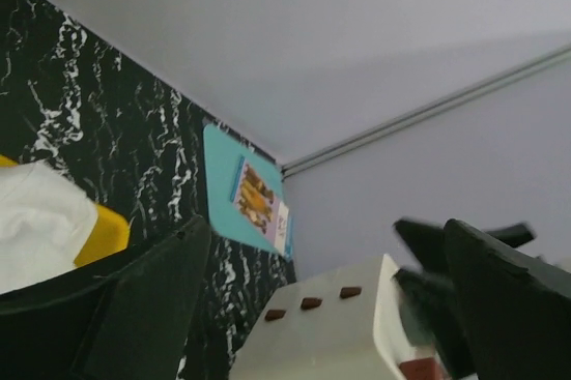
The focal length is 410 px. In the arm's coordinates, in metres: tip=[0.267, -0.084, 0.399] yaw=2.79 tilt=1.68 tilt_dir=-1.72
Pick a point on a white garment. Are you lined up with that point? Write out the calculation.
White garment: at (47, 213)
Spot straight below the gripper: left of the image
Error right in the image: about 0.009 m
Error up in the image: about 0.167 m
Image right, in the arm's axes = (cos(yaw), sin(yaw)) = (cos(2.79), sin(2.79)) = (-0.939, 0.344)
Image up, in the arm's axes = (-sin(yaw), cos(yaw)) = (-0.344, -0.939)
Move = error right * image right + error up * image up = 0.009 * (-0.939, 0.344) + 0.167 * (-0.344, -0.939) = (-0.066, -0.154) m
Target = tip + move = (0.267, -0.084) + (-0.066, -0.154) = (0.201, -0.238) m
Distance to move = sqrt((-0.066)^2 + (-0.154)^2) = 0.168 m
Lined up (within 0.02 m)? 0.168 >= 0.02, so no
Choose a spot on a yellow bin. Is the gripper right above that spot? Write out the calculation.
Yellow bin: at (109, 237)
Spot straight below the gripper: left of the image
Error right in the image: about 0.087 m
Error up in the image: about 0.221 m
Image right, in the arm's axes = (cos(yaw), sin(yaw)) = (cos(2.79), sin(2.79)) = (-0.939, 0.344)
Image up, in the arm's axes = (-sin(yaw), cos(yaw)) = (-0.344, -0.939)
Move = error right * image right + error up * image up = 0.087 * (-0.939, 0.344) + 0.221 * (-0.344, -0.939) = (-0.158, -0.178) m
Target = tip + move = (0.267, -0.084) + (-0.158, -0.178) = (0.109, -0.262) m
Distance to move = sqrt((-0.158)^2 + (-0.178)^2) = 0.238 m
Lined up (within 0.02 m)? 0.238 >= 0.02, so no
